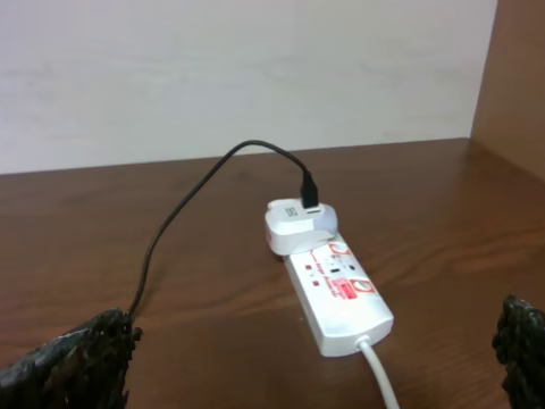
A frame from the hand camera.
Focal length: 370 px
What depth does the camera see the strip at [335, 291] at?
About 30.9 centimetres
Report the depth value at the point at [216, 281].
About 36.2 centimetres
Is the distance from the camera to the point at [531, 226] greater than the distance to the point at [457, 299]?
Yes
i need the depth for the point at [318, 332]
About 28.7 centimetres
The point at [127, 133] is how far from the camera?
About 57.8 centimetres
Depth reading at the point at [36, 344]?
About 30.4 centimetres
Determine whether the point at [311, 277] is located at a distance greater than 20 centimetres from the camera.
Yes
